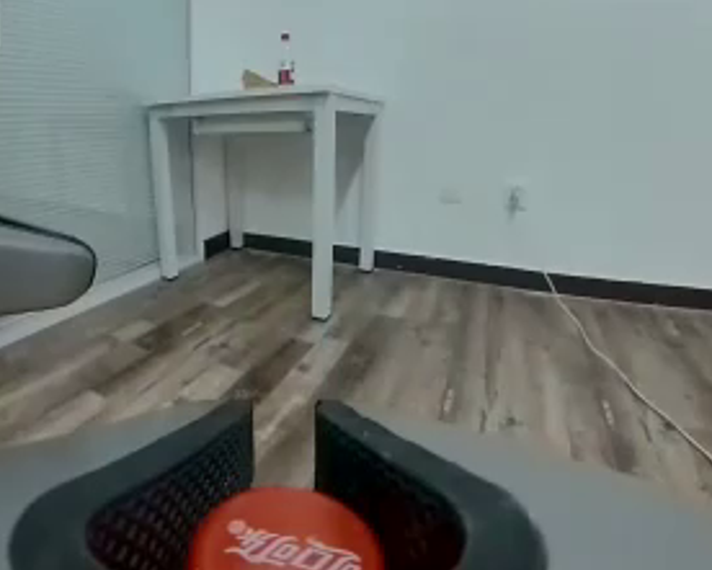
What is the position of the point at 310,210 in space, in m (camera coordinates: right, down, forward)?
(-0.211, -0.355, 1.816)

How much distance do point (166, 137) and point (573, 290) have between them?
5.813 ft

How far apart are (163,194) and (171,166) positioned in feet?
0.481

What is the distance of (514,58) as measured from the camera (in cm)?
129.9

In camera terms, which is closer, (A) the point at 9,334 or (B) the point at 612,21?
(A) the point at 9,334

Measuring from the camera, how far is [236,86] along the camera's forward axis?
1.579 m

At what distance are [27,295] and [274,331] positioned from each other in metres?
1.151

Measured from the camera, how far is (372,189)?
1645 mm

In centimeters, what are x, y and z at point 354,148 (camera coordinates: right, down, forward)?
(0.5, -58.7, 161.0)

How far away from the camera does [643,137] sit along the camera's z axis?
126.0 cm

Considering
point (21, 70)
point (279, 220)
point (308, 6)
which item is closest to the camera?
point (21, 70)

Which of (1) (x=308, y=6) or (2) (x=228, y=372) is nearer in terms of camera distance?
(2) (x=228, y=372)

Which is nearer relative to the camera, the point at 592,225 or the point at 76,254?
the point at 76,254

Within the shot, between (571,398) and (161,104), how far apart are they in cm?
160.8

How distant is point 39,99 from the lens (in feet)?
2.870

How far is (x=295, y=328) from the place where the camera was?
1243 mm

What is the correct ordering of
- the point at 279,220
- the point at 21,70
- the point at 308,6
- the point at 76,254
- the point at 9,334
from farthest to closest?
the point at 279,220
the point at 308,6
the point at 9,334
the point at 21,70
the point at 76,254

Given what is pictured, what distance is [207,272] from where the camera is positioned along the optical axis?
5.441 feet

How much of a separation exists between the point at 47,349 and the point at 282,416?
2.450ft

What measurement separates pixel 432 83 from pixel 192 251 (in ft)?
4.299

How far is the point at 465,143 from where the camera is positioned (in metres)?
1.481

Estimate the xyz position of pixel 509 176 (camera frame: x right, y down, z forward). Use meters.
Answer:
(0.618, -0.410, 1.481)

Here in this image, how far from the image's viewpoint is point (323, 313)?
131.4 cm
